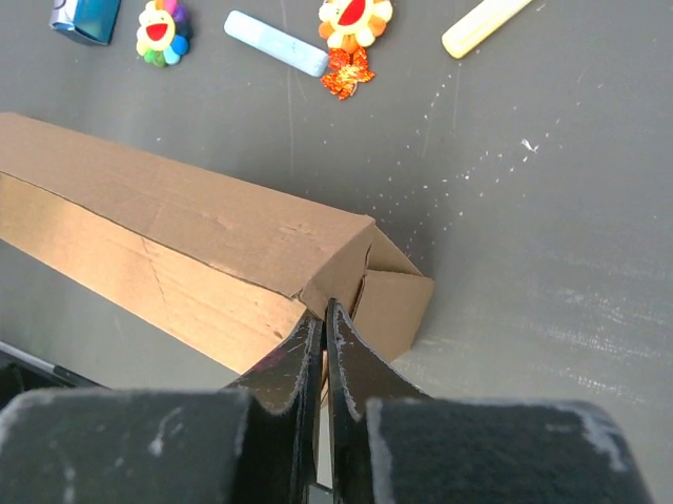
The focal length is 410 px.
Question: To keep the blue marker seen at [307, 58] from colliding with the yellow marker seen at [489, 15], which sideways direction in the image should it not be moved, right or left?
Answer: Right

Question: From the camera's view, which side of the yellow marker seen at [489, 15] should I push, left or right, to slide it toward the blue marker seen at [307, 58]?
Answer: Right

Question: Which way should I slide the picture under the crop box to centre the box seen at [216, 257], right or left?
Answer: Right

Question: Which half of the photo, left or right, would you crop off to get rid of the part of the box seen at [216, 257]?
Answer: Left

